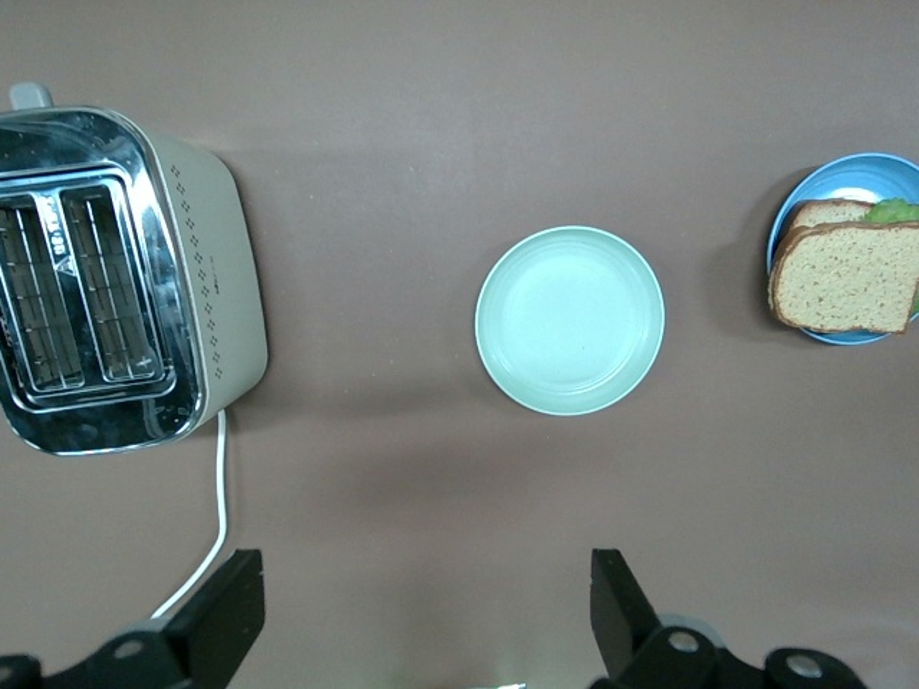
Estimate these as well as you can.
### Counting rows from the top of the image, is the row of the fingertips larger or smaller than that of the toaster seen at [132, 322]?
Larger

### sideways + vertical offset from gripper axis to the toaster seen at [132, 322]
24.5 centimetres left and 6.1 centimetres up

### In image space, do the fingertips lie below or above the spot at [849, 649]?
Above

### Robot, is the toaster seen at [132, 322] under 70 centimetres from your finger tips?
Yes

